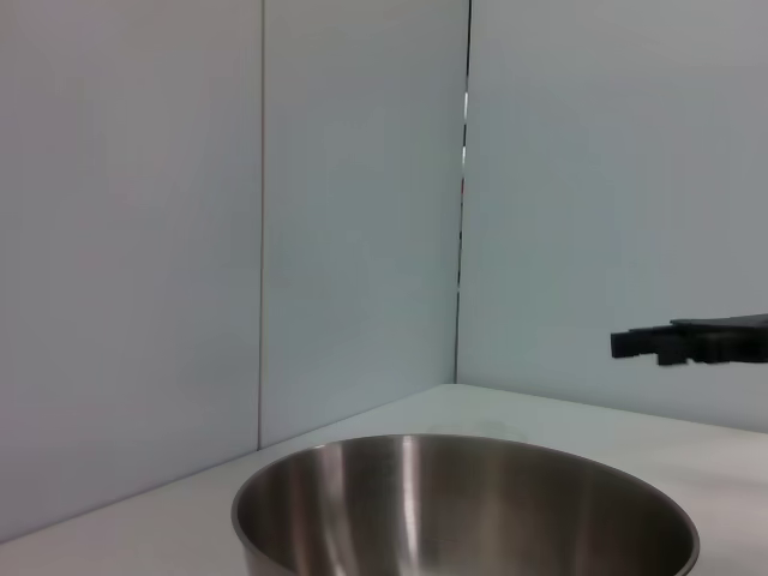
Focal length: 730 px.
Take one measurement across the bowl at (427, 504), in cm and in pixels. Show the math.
Real size ≈ 22.0 cm
Opposite edges: (233, 505), (677, 505)
Size in the image = 677 − 233 = 444 px
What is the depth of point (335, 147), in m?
0.770
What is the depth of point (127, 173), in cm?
55.9
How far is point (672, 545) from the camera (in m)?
0.354
